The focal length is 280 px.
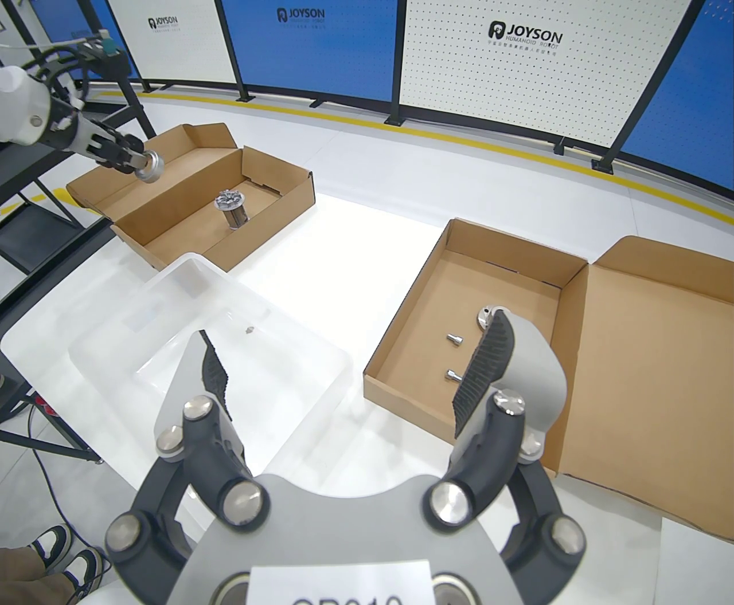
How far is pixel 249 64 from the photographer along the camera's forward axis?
1.805 meters

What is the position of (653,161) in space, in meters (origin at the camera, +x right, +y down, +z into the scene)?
(1.502, -0.696, 1.283)

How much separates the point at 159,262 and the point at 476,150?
5.306 feet

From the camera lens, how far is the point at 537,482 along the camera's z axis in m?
0.072

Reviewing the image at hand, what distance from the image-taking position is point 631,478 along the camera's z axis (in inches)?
8.87

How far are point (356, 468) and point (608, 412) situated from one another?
0.264 metres

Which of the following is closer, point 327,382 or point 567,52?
point 327,382

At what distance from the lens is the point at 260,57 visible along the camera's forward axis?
68.28 inches

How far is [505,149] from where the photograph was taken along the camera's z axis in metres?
1.483

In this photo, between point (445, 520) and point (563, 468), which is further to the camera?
point (563, 468)

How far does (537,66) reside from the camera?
4.070 feet

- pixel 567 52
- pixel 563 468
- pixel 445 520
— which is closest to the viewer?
pixel 445 520

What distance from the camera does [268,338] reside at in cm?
39.9

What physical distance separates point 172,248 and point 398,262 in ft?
1.420

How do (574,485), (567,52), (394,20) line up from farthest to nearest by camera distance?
(394,20) > (567,52) > (574,485)

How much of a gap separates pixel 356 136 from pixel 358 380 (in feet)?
5.462

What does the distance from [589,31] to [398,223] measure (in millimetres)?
1473

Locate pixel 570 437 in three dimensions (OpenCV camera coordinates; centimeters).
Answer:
(19.8, 13.4, 25.0)

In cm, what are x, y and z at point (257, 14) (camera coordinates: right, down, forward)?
(-62.4, -170.2, 153.0)

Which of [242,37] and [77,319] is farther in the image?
[242,37]

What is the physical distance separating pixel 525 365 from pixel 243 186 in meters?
0.691

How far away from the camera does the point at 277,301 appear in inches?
17.15

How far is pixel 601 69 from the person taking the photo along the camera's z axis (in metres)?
1.134
